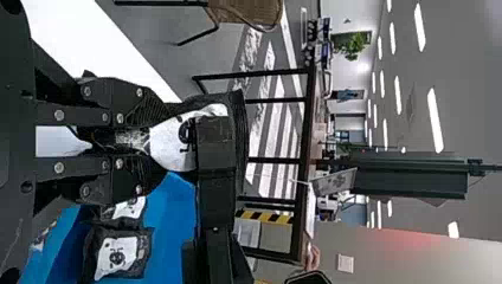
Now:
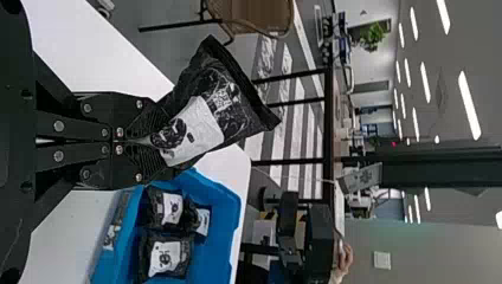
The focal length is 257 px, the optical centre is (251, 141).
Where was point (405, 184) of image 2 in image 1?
[374, 190]
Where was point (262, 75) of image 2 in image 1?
[243, 70]
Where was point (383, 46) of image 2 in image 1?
[362, 57]
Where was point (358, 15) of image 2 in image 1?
[341, 23]
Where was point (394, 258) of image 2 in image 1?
[357, 262]
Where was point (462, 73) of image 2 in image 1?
[431, 90]
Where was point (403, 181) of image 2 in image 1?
[372, 188]
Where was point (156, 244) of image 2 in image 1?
[106, 241]
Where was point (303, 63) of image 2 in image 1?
[285, 62]
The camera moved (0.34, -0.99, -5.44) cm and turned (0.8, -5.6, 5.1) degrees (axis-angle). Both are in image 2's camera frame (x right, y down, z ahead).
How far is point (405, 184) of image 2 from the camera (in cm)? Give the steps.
Match in image 1: (374, 190)
Lens distortion: small
Corrected for the turn = (374, 190) rotated by (-0.8, 5.6, -5.1) degrees = (411, 184)
Disparity in x = 411 - 405 = 6 px, too small to triangulate
Depth: about 165.2 cm
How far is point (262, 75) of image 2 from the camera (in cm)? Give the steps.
Match in image 1: (243, 70)
Lens distortion: small
Corrected for the turn = (243, 70) rotated by (-0.8, 5.6, -5.1) degrees = (262, 74)
Disparity in y = 74 - 75 = -1 px, too small to triangulate
Depth: about 315.1 cm
